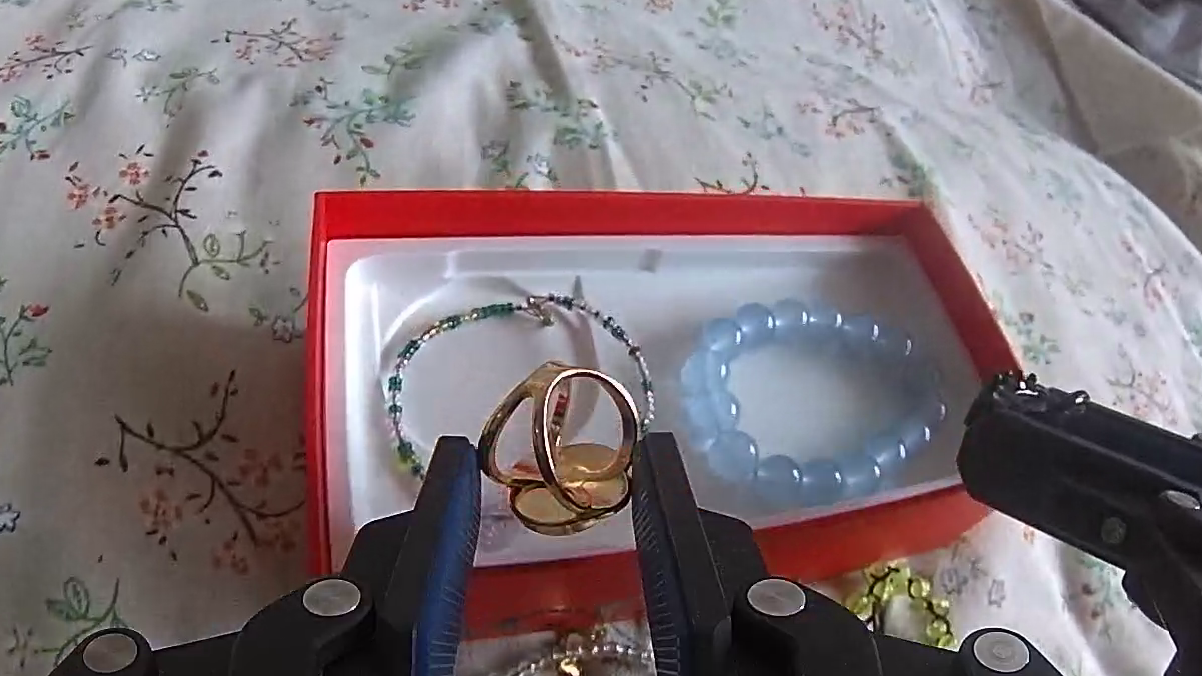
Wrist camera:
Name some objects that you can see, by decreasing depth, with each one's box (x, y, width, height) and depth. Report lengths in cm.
blue bead bracelet: [680, 299, 267, 208]; 16.6 cm
red box: [307, 191, 713, 445]; 13.5 cm

